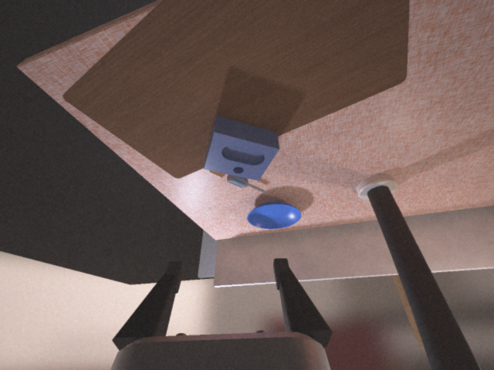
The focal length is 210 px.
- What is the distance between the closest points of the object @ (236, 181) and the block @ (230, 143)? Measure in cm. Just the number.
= 3.4
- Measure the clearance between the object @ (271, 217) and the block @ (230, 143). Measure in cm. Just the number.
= 12.9
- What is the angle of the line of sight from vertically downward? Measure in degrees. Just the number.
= 54
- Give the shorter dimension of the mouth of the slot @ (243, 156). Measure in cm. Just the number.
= 3.9
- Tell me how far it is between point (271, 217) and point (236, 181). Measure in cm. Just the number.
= 24.6
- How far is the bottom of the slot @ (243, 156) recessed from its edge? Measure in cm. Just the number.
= 1.0
